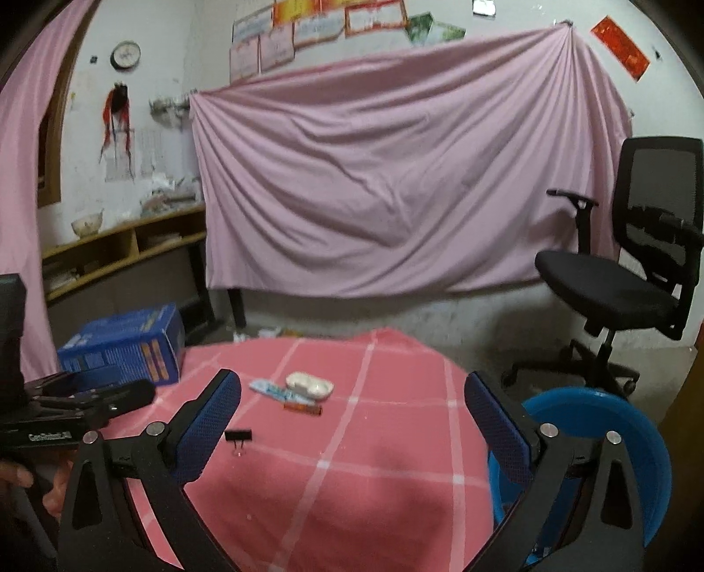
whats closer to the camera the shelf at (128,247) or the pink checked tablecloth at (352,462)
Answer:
pink checked tablecloth
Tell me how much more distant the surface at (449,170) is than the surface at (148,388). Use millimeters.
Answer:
709
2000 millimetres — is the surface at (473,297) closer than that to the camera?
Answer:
Yep
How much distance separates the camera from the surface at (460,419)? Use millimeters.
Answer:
225
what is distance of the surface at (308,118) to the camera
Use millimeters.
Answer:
922
